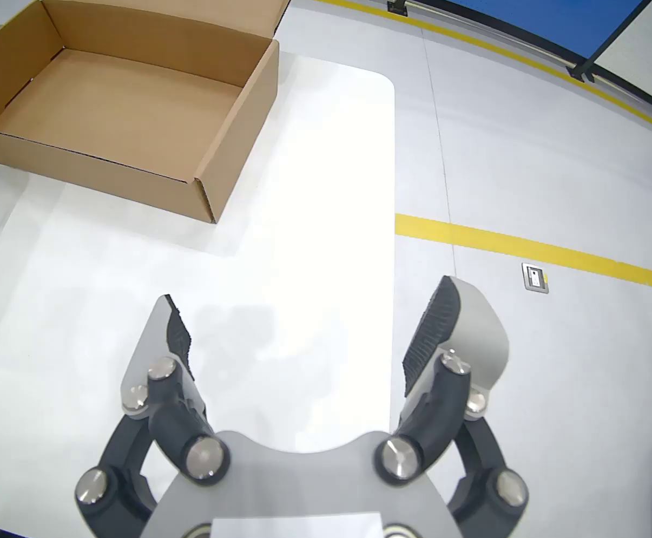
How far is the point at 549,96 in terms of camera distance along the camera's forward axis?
4.637ft

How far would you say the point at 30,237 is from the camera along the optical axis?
22.4 centimetres

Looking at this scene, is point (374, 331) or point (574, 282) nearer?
point (374, 331)

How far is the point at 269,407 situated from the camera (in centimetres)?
21.7

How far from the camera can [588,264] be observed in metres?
1.05

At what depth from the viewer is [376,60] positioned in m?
1.23

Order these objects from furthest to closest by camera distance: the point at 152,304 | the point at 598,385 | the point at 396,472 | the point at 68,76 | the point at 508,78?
the point at 508,78 → the point at 598,385 → the point at 68,76 → the point at 152,304 → the point at 396,472

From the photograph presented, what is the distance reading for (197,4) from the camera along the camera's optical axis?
0.854 feet

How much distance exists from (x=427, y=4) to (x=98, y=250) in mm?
2132

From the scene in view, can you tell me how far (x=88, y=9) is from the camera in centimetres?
26.3

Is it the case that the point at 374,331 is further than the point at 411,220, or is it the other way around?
the point at 411,220

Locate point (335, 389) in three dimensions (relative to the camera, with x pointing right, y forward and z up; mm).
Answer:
(8, 232, -108)

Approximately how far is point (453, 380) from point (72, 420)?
0.904 ft

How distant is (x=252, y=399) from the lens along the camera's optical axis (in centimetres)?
21.7

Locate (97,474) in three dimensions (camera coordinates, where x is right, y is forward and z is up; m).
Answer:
(-0.058, 0.060, -0.053)

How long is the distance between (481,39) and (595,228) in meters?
1.28

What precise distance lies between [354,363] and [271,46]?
0.34 meters

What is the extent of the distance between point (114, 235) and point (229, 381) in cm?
17.9

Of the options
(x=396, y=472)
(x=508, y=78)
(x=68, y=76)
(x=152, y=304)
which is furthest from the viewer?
(x=508, y=78)

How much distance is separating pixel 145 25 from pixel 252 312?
371 mm

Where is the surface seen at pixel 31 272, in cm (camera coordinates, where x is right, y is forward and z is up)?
(-27.1, 21.5, -0.4)

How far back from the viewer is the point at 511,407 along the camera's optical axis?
2.656 feet
